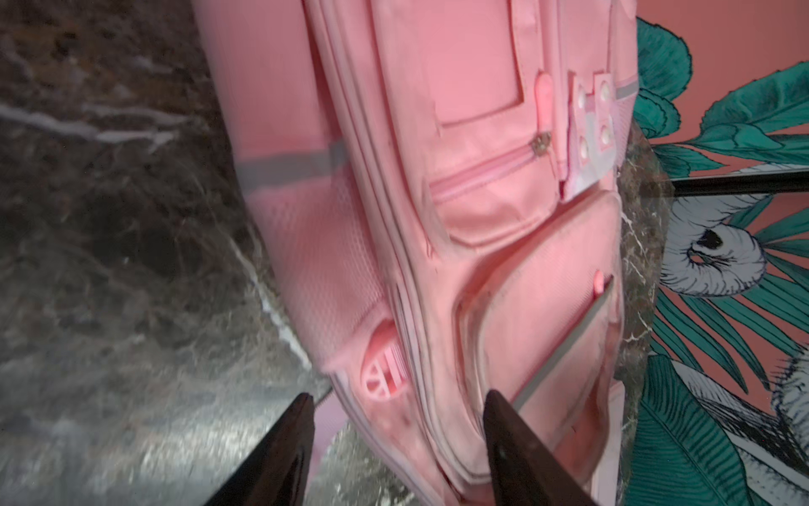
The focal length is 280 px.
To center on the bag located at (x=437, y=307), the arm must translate right.
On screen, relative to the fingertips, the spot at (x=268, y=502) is lower.
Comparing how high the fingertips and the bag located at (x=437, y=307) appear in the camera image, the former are lower.
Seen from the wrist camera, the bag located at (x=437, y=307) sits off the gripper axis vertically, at 0.8 cm up.
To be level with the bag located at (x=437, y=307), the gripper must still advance 3.9 cm.
